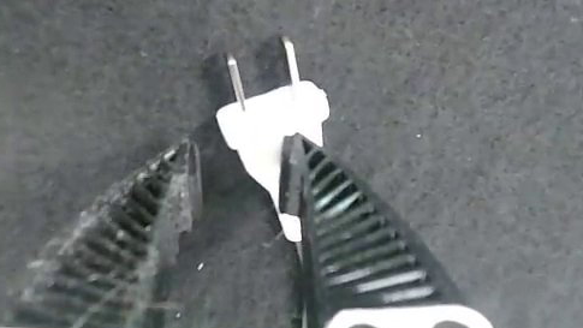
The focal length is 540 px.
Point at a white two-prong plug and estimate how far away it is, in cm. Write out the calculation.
Location: (254, 123)
Edges: (242, 162), (329, 107)
Span in the image = sqrt((329 - 242)^2 + (162 - 107)^2) = 103 px
Actual span: about 2.4 cm
Distance from the camera = focal length * actual span / span in the image = 540 * 2.4 / 103 = 12.6 cm
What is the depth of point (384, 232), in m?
0.095
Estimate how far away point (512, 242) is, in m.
0.158
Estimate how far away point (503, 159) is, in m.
0.146
